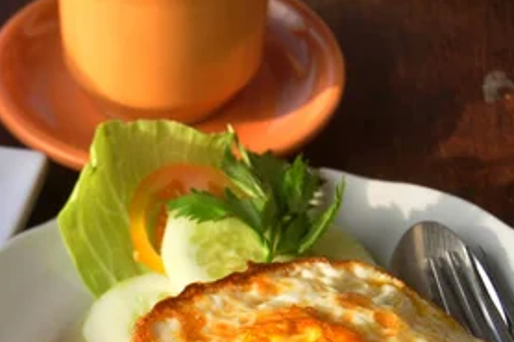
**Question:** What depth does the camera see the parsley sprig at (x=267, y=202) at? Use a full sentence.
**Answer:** Seen from the camera, the parsley sprig at (x=267, y=202) lies at a depth of 18.6 in.

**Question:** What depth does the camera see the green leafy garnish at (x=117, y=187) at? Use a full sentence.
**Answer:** Seen from the camera, the green leafy garnish at (x=117, y=187) lies at a depth of 19.6 in.

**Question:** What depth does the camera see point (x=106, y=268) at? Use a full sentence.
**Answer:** Seen from the camera, point (x=106, y=268) lies at a depth of 19.1 in.

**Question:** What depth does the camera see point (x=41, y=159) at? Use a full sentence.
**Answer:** Seen from the camera, point (x=41, y=159) lies at a depth of 21.1 in.

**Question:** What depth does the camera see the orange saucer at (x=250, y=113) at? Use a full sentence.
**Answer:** Seen from the camera, the orange saucer at (x=250, y=113) lies at a depth of 21.5 in.

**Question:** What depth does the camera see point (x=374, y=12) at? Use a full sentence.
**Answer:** Seen from the camera, point (x=374, y=12) lies at a depth of 24.0 in.

